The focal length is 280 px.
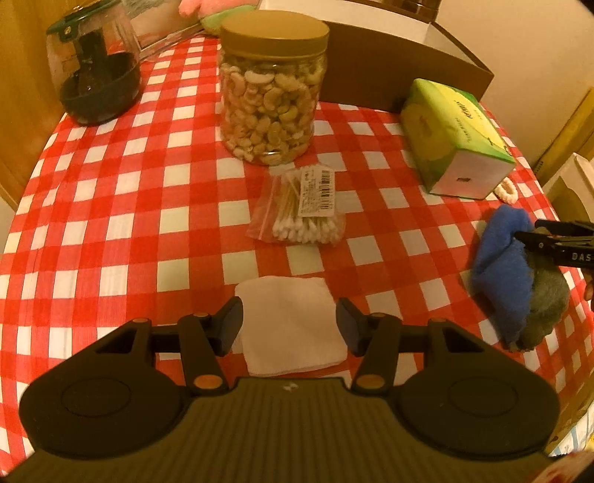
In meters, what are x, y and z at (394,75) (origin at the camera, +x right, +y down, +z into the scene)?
(0.136, -0.209, 0.300)

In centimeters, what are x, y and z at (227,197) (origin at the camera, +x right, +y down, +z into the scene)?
(-5.9, -3.6, 25.5)

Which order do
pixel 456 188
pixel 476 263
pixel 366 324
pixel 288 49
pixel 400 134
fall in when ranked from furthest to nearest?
1. pixel 400 134
2. pixel 456 188
3. pixel 476 263
4. pixel 288 49
5. pixel 366 324

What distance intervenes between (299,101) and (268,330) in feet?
0.63

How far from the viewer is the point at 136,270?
207 millimetres

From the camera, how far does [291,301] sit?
20.4 centimetres

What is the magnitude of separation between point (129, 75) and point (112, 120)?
0.07 meters

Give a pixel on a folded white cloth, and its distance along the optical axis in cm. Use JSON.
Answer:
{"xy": [290, 323], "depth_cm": 19.8}

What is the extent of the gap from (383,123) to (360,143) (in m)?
0.07

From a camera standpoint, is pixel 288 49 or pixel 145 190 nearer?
pixel 288 49

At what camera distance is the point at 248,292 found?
20.5 centimetres

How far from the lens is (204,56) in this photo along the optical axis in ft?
1.30

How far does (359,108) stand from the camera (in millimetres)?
351

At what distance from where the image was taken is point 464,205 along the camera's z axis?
287 mm

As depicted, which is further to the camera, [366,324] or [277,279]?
[277,279]

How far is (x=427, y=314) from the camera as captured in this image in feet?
0.70

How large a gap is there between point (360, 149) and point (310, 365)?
242 mm

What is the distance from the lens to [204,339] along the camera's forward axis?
0.260ft
